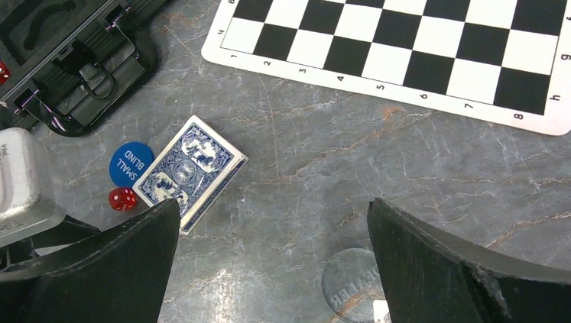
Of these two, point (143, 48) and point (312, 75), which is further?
point (143, 48)

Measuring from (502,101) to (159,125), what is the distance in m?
0.313

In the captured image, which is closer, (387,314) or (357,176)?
(387,314)

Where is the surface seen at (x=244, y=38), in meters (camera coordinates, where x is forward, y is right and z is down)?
(0.340, -0.043, -0.126)

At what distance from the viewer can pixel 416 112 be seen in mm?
289

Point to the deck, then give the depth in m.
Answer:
[191, 170], 0.293 m

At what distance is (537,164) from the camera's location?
26.1 centimetres

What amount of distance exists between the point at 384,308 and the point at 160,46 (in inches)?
13.26

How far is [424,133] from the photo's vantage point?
28.3 centimetres

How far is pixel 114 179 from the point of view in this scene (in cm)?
32.3

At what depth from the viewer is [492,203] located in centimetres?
26.0

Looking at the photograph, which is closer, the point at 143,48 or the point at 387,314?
the point at 387,314

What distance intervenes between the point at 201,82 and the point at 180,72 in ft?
0.096

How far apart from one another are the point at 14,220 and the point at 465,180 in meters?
0.288

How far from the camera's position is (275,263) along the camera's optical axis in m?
0.277

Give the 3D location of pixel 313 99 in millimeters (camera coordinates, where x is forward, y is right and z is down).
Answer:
(310, 25, -57)

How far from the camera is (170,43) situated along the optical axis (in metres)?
0.357

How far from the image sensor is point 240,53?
33.6 centimetres
